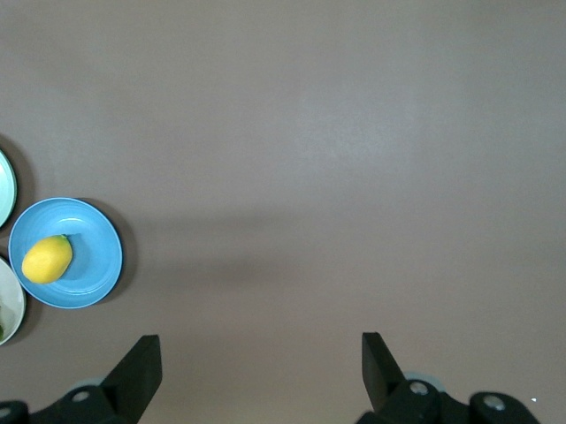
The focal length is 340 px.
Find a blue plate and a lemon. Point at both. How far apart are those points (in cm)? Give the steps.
Blue plate: at (93, 265), depth ≈ 61.6 cm
Lemon: at (47, 259), depth ≈ 56.2 cm
Gap in the image plane ≈ 5.0 cm
Depth gap = 61.6 - 56.2 = 5.4 cm
Total distance = sqrt(gap in the image plane^2 + depth gap^2) = sqrt(5.0^2 + 5.4^2) = 7.4 cm
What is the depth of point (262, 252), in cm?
61.1
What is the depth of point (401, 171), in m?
0.59
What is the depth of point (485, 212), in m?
0.59
